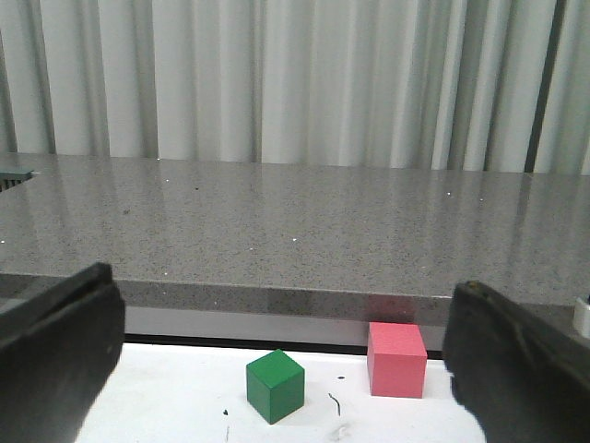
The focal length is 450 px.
(1) Relative to the camera, is the point at column 234, row 284 farther off than the point at column 80, row 236? True or false?
Solution: false
(2) Relative to the camera, is the point at column 332, row 247 farther off than the point at column 439, row 297? True or false?
Solution: true
(3) Relative to the camera, is the point at column 141, row 119 farther off than the point at column 466, row 389? True or false?
Solution: true
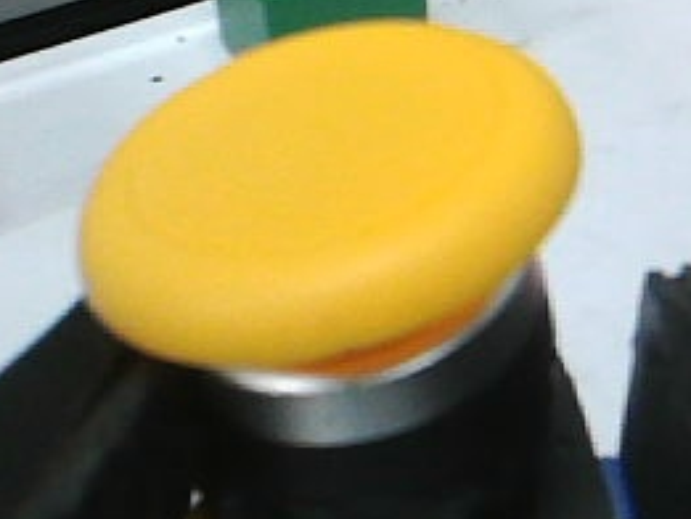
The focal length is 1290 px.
(4) Relative to the camera, is the point at column 642, row 35 farther off than the point at column 260, row 168? True or false?
Solution: true
(5) Relative to the camera, is the point at column 297, row 3 farther off than the point at column 525, row 117? True or false?
Solution: true
